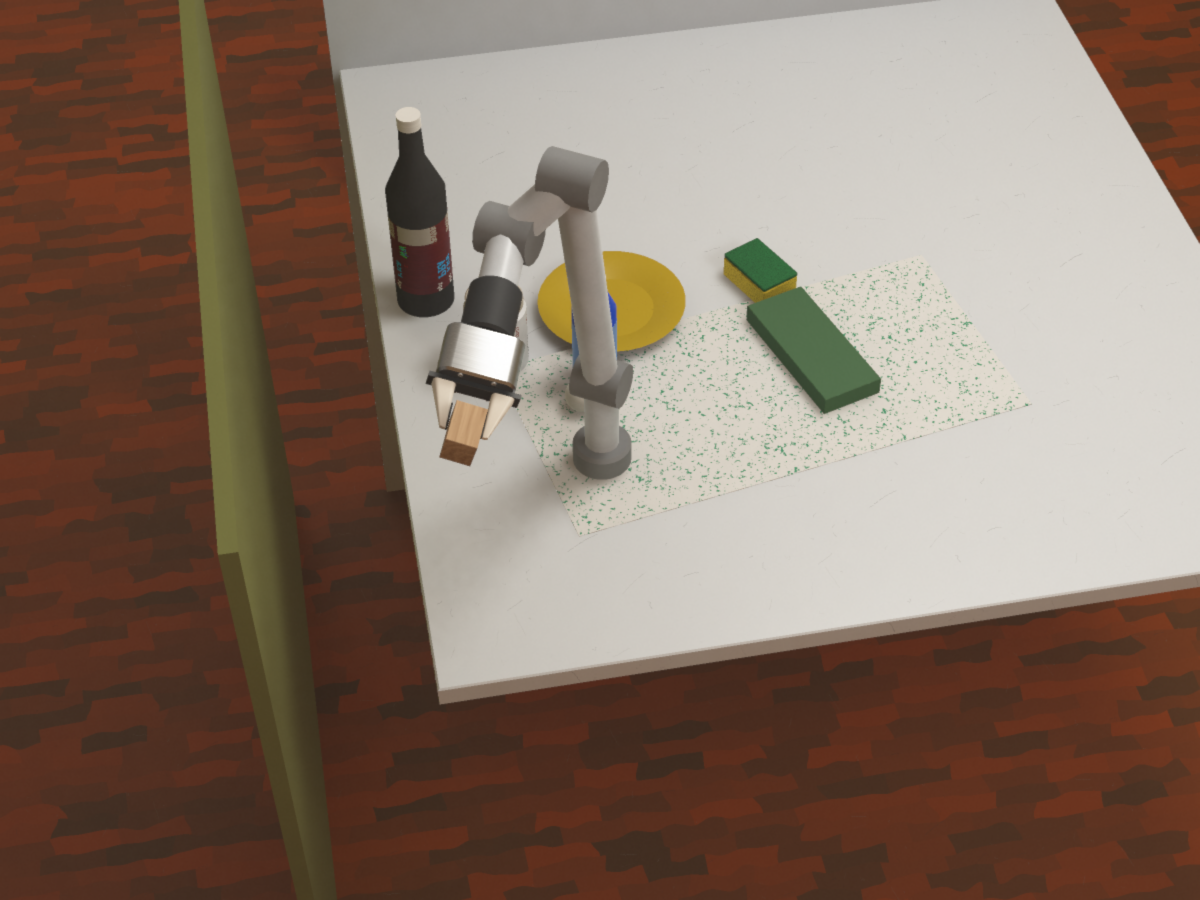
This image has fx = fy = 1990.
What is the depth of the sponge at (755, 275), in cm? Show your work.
Real size ≈ 6.6 cm
Edge pixels: (742, 290), (775, 253)
Apparent size = √((775 - 742)² + (290 - 253)²) = 50 px
Depth = focal length × real size / apparent size = 1990 × 6.6 / 50 = 262.7 cm
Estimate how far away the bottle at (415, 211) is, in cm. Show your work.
Real size ≈ 7.5 cm
Edge pixels: (387, 214), (446, 209)
Apparent size = √((446 - 387)² + (214 - 209)²) = 59 px
Depth = focal length × real size / apparent size = 1990 × 7.5 / 59 = 253.0 cm
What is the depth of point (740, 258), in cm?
262.7
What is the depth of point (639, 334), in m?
2.572
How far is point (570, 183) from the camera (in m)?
2.006
